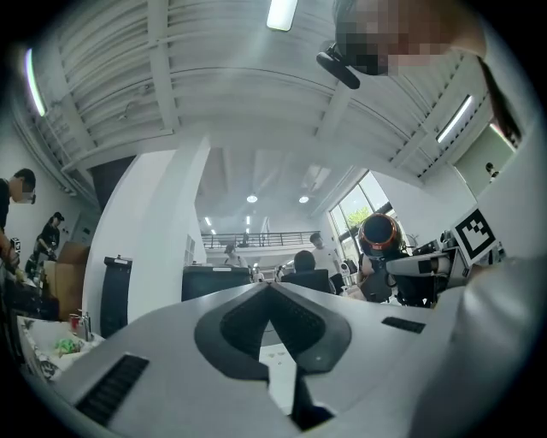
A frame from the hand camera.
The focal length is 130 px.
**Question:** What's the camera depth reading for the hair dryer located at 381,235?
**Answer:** About 0.17 m

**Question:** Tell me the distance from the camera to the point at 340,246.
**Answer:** About 6.33 m

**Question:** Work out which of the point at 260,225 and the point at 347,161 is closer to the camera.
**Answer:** The point at 347,161

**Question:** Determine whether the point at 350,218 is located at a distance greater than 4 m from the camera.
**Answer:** Yes

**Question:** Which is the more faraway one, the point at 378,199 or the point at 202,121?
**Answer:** The point at 378,199

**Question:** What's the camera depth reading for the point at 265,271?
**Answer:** About 6.48 m

